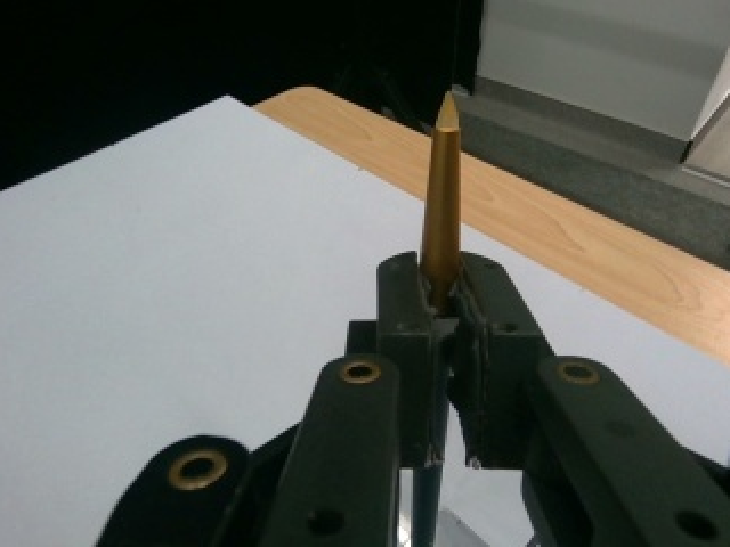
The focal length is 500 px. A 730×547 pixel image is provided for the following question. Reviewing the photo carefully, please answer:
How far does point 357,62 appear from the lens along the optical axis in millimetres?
1409

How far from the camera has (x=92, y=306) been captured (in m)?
0.319

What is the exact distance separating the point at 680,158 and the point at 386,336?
1.716 metres

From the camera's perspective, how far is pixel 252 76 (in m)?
1.143

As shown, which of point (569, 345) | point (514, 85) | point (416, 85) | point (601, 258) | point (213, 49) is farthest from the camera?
point (514, 85)

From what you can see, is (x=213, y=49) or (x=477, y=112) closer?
(x=213, y=49)

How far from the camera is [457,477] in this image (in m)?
0.227

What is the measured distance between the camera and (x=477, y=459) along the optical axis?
0.079 m

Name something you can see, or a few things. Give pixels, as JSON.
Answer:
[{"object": "pen", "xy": [439, 190]}]

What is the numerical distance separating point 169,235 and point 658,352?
0.325 metres

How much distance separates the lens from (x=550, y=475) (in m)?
0.066

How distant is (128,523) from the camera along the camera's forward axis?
51 millimetres

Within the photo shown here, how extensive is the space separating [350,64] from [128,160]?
1110 mm

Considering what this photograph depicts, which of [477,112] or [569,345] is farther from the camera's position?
[477,112]

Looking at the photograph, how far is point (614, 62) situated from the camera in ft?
4.762

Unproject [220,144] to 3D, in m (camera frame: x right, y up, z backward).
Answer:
(-0.128, 0.115, -0.447)

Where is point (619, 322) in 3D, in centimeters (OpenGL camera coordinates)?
(14.9, -2.9, -28.2)
